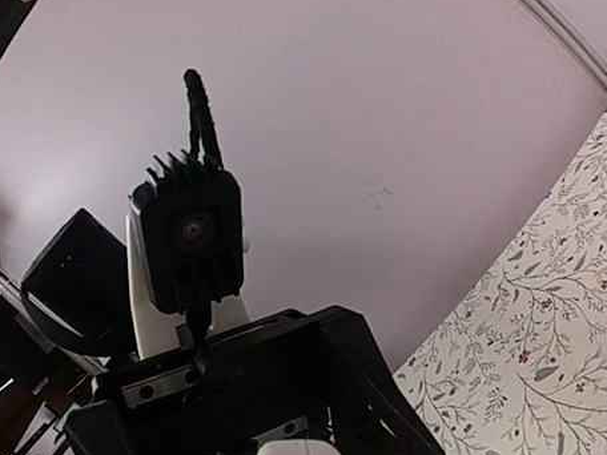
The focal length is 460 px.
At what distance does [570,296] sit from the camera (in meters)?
0.469

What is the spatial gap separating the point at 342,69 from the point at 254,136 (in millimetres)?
179

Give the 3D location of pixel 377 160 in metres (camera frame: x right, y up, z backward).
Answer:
(0.120, 0.109, -0.726)

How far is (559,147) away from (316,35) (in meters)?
0.465

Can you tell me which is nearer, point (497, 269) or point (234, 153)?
point (497, 269)

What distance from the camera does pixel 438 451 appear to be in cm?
12.8

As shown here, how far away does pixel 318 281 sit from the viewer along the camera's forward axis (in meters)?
0.760

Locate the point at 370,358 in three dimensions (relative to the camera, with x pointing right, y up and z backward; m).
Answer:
(0.026, -0.049, -0.167)

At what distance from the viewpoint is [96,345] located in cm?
22.3

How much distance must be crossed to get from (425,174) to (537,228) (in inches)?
7.95

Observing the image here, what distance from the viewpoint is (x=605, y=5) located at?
1.752 ft

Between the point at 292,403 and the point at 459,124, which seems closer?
the point at 292,403

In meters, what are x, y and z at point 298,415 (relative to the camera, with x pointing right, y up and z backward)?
(-0.001, -0.084, -0.191)

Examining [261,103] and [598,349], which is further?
[261,103]

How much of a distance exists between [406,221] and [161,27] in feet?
1.716

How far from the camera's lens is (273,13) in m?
0.685

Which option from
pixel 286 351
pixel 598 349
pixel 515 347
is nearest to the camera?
pixel 286 351

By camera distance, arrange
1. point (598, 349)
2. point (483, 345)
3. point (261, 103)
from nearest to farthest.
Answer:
1. point (598, 349)
2. point (483, 345)
3. point (261, 103)

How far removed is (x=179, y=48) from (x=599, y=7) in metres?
0.682

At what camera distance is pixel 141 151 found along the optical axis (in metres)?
0.723

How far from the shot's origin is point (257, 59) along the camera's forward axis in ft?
2.293

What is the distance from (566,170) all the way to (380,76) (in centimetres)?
34.4

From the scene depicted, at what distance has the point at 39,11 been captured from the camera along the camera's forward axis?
677mm
